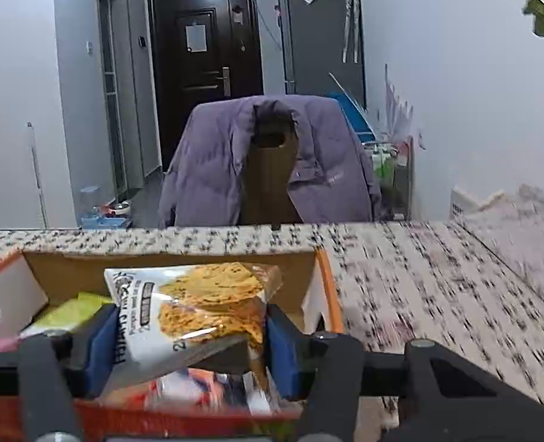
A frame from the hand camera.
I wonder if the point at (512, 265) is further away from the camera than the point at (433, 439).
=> yes
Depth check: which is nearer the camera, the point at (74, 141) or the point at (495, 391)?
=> That would be the point at (495, 391).
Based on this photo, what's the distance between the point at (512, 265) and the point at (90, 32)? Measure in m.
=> ~3.33 metres
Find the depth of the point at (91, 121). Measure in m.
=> I'd estimate 3.03 metres.
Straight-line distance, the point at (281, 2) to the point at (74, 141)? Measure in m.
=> Approximately 1.72 metres.
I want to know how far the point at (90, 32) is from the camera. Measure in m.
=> Looks like 2.98 metres.
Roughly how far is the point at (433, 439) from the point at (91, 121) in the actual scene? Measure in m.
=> I'd say 3.35 metres.
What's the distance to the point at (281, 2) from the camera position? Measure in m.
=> It's about 2.81 metres away.
